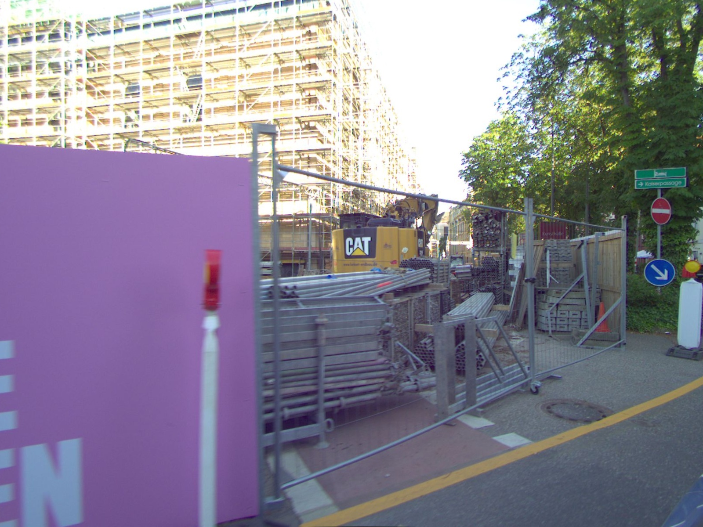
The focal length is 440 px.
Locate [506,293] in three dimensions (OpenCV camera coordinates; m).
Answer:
(5.14, 0.95, 14.30)

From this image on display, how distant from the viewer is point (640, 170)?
9.53 meters

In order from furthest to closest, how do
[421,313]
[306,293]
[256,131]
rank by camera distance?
1. [421,313]
2. [306,293]
3. [256,131]

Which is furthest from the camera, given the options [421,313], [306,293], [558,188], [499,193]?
[499,193]

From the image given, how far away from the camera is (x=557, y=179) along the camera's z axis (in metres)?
26.7

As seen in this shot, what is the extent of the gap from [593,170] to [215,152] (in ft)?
81.4

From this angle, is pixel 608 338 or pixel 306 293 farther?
pixel 608 338

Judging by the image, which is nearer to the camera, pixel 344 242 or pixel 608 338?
pixel 608 338

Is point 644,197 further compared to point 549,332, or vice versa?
point 644,197

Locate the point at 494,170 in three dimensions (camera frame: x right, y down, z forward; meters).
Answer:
(10.18, -6.41, 30.74)

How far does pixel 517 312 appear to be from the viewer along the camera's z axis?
11303 millimetres

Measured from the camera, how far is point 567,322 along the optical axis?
8865mm

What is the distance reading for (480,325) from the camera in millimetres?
6912

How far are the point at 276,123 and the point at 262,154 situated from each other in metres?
0.19

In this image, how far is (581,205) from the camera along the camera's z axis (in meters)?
29.1

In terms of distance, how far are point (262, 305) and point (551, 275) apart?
857cm

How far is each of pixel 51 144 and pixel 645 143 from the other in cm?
1370

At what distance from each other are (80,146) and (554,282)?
365 inches

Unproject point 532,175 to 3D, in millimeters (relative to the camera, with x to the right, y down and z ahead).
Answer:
(12669, -5902, 30088)

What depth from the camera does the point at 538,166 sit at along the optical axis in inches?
1088

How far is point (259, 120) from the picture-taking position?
2.47m

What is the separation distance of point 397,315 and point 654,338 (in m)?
5.52

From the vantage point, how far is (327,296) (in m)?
3.88
